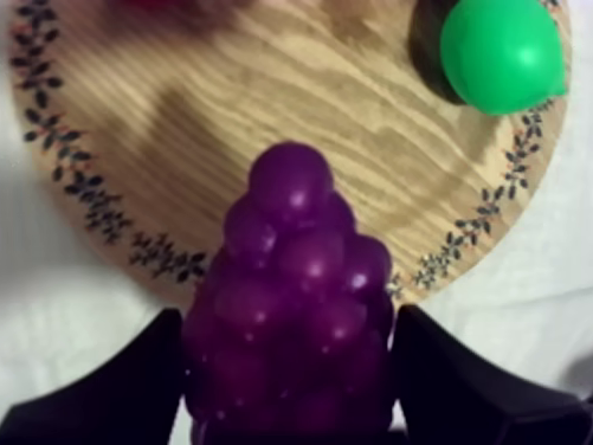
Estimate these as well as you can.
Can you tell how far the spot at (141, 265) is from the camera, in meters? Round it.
0.23 meters

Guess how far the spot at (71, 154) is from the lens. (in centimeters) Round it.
20 centimeters

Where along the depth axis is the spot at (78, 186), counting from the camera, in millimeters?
210 millimeters

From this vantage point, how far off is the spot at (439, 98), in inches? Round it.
10 inches

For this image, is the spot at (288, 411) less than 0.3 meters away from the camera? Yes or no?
Yes

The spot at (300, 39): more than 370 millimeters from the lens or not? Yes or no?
No

